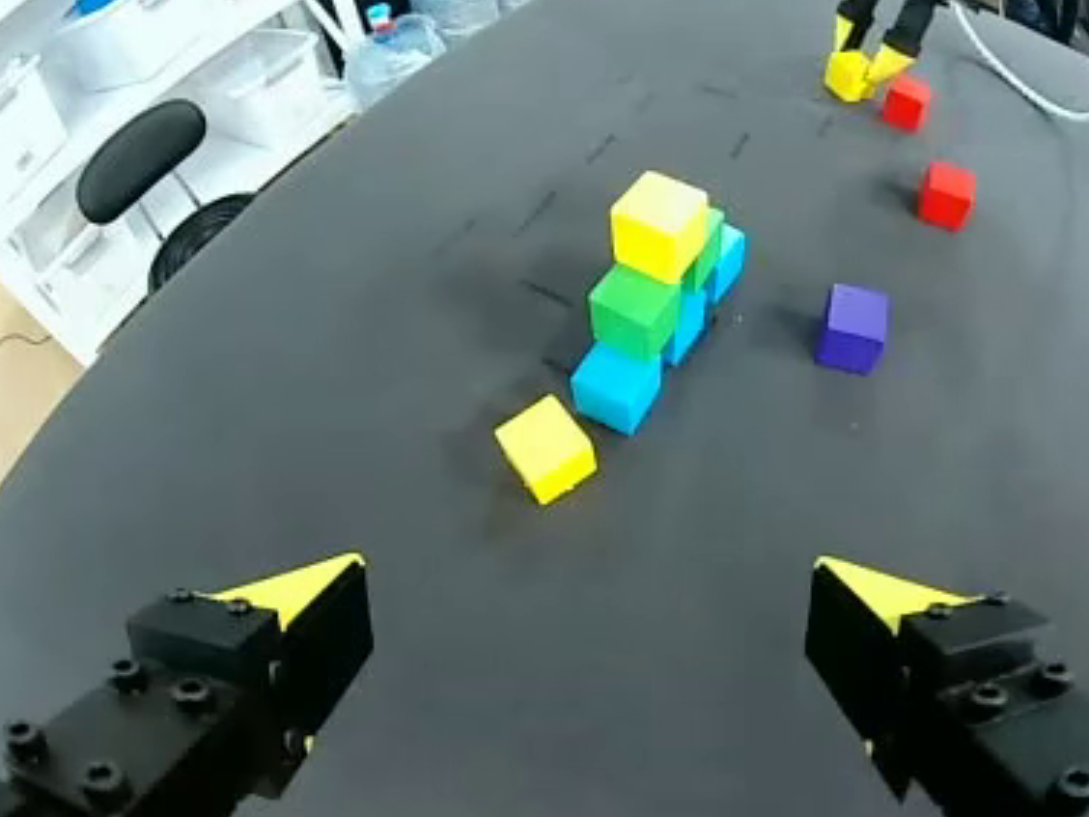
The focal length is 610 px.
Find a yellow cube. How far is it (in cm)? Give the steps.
Pixel: (548, 447)
Edges: (524, 413), (573, 485)
Span in pixels = sqrt((573 - 524)**2 + (485 - 413)**2) = 87 px
Physical span ~ 3.7 cm
Depth = focal length * physical span / span in pixels = 610 * 3.7 / 87 = 25.9 cm
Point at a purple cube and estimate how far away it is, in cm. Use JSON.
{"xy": [852, 343], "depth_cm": 27.4}
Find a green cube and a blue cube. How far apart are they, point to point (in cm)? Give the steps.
Green cube: pixel (632, 308), depth ~ 25.0 cm
Blue cube: pixel (612, 386), depth ~ 26.3 cm
Offset across the image ~ 3.4 cm
Depth offset = 26.3 - 25.0 = 1.3 cm
Distance = sqrt(offset across the image**2 + depth offset**2) = sqrt(3.4**2 + 1.3**2) = 3.6 cm
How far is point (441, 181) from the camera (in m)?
0.40
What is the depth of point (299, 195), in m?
0.41
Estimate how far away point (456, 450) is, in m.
0.28
